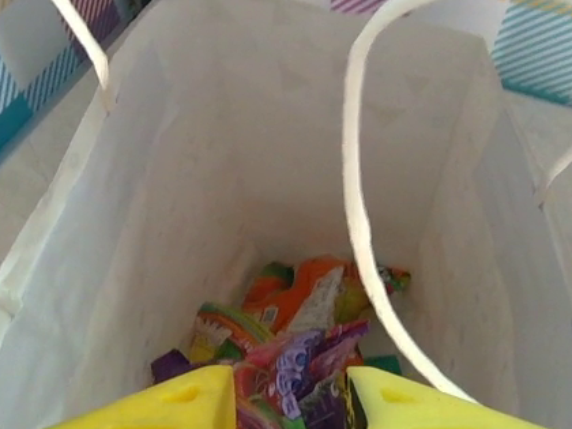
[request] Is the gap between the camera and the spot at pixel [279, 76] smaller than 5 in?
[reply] no
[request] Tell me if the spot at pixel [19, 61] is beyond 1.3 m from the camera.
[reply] no
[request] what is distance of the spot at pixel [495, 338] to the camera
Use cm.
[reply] 19.4 cm
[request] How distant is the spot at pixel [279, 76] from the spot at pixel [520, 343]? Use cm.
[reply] 14.4 cm
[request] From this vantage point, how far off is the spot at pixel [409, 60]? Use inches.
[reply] 8.1 in
